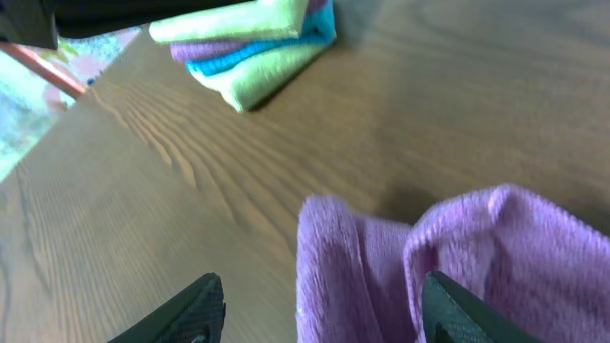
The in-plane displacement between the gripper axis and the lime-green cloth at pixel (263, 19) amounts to 4.5 cm left and 8.0 cm up.
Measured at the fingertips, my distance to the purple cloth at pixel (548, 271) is 8.9 cm.
